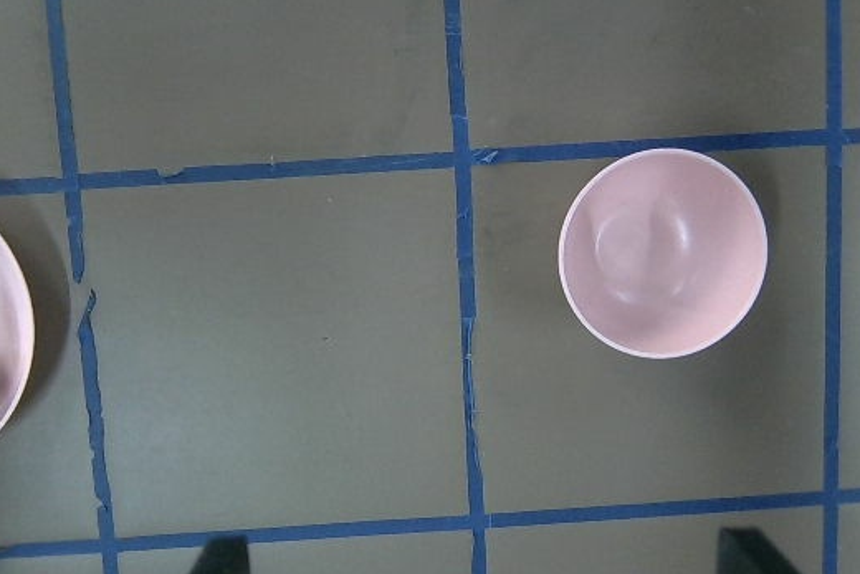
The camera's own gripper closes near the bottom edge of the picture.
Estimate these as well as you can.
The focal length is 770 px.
(1) Advance the TCP 20 cm along its approach direction: would it remain short of the bowl @ x=662, y=242?
[a] Yes [b] No
Solution: [a] Yes
(2) what sideways move puts the gripper in line with the bowl @ x=662, y=242?
[a] right 13.7 cm [b] left 13.7 cm
Solution: [a] right 13.7 cm
(3) Along the gripper's own up/down axis, how far is the bowl @ x=662, y=242 from the gripper's pointing line?
[a] down 4.4 cm [b] up 4.4 cm
Solution: [b] up 4.4 cm
